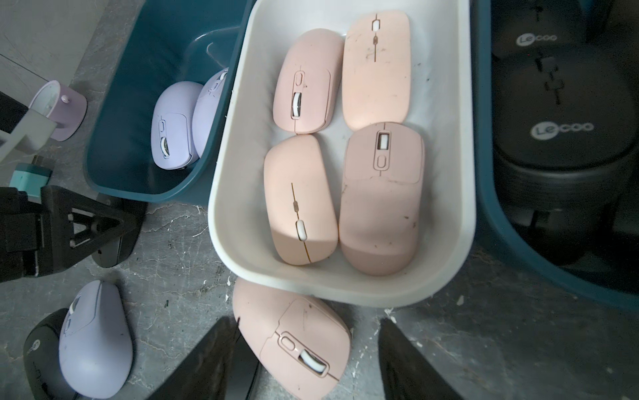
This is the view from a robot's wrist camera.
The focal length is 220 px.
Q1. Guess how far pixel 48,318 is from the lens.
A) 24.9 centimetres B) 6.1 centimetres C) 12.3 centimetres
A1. A

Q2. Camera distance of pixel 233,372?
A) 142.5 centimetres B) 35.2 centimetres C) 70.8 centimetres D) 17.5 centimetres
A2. D

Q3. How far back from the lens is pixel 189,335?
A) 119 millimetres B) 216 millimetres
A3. B

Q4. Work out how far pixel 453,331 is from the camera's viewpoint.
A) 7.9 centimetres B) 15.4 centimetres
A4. B

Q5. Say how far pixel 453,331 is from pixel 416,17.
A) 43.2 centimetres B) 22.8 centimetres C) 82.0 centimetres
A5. B

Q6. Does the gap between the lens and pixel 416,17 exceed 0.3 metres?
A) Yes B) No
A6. B

